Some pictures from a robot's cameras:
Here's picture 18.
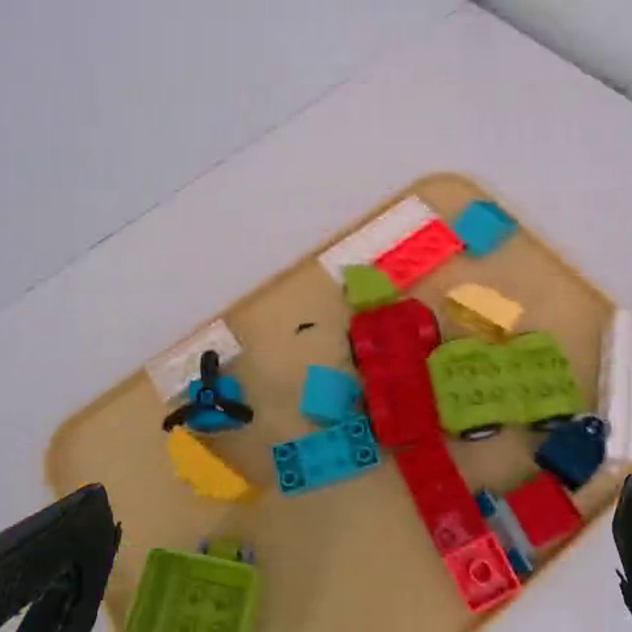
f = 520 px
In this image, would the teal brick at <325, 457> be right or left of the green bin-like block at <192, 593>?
right
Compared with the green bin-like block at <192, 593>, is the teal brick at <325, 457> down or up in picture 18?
up
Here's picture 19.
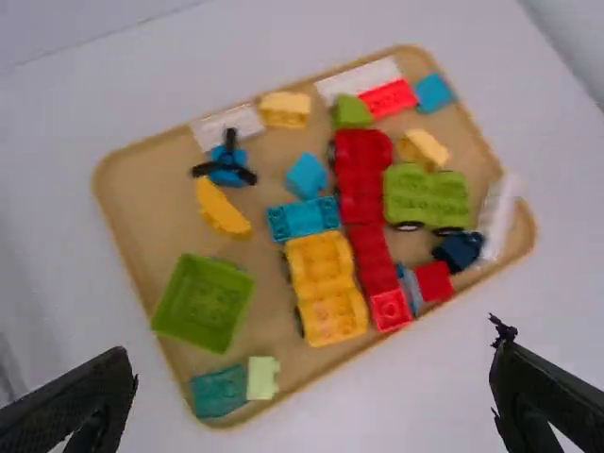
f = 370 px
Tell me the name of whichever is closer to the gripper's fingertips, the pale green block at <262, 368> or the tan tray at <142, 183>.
pale green block
